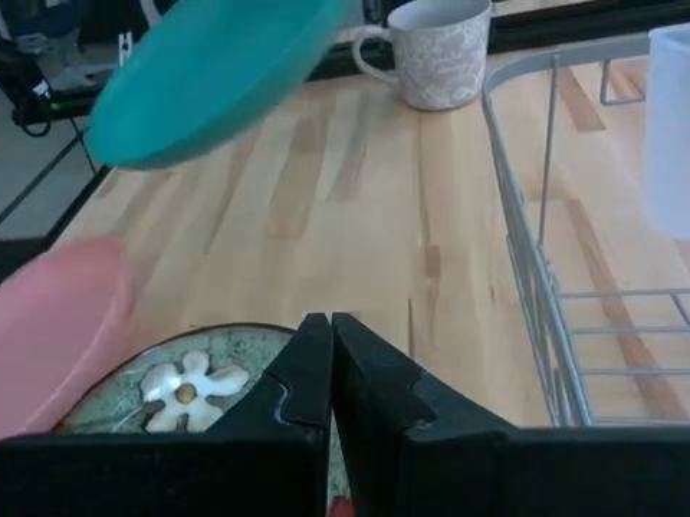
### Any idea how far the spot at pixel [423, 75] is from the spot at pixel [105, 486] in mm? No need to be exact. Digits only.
517

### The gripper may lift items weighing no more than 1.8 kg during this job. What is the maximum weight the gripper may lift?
1.8 kg

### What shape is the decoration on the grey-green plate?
It is shaped like a flower with rounded petals.

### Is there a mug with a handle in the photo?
Yes, there is a patterned mug with a handle near the back of the table.

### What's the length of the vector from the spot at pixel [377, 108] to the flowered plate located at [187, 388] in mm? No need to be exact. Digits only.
398

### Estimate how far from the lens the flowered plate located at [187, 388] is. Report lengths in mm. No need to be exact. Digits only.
283

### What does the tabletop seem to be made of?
The tabletop seems to be made of wood.

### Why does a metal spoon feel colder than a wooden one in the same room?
Metal conducts heat away from your hand faster than wood does.

